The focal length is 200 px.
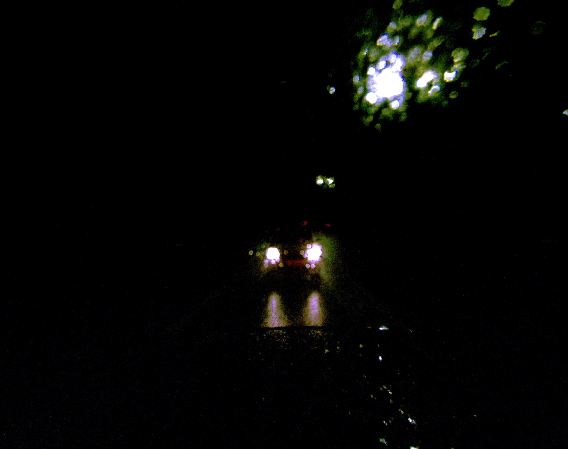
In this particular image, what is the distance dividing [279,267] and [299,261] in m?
0.62

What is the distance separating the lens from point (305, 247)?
5994 millimetres

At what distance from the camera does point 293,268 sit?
17.6 ft

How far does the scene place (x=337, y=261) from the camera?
843 centimetres

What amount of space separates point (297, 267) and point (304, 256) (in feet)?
1.41

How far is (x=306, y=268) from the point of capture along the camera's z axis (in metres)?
5.41

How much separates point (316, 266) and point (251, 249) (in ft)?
27.6

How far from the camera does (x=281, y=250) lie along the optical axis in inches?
235

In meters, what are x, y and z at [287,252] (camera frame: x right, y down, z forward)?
(0.06, 0.71, 5.45)

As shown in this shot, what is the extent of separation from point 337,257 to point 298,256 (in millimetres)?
4521

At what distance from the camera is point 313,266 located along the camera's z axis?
5.45 metres

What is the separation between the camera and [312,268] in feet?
17.9

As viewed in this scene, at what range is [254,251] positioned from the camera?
488 inches

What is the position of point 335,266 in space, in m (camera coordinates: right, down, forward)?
(1.88, 1.49, 7.51)

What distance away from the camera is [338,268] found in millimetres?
7218

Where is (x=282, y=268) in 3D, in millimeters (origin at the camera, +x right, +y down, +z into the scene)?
(-66, 1097, 5299)
